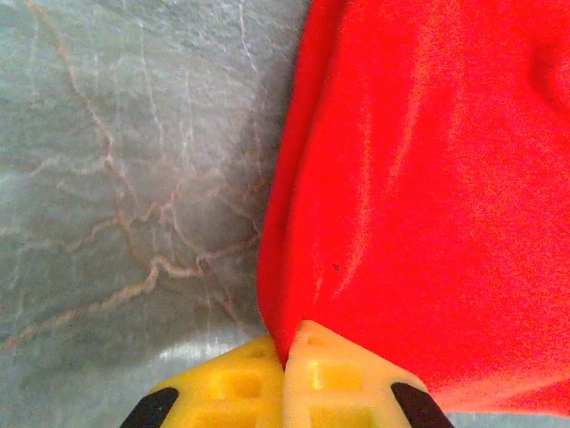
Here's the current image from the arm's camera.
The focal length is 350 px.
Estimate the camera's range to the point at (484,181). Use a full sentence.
Along the camera's viewing axis, the point at (484,181) is 13 cm out.
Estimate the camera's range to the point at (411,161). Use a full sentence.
Along the camera's viewing axis, the point at (411,161) is 12 cm out.
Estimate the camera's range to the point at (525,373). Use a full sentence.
Along the camera's viewing axis, the point at (525,373) is 16 cm out.
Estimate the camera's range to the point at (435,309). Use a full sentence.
Along the camera's viewing axis, the point at (435,309) is 13 cm out.
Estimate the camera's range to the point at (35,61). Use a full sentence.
Along the camera's viewing axis, the point at (35,61) is 7 cm out.
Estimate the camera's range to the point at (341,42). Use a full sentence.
Along the camera's viewing axis, the point at (341,42) is 10 cm out.
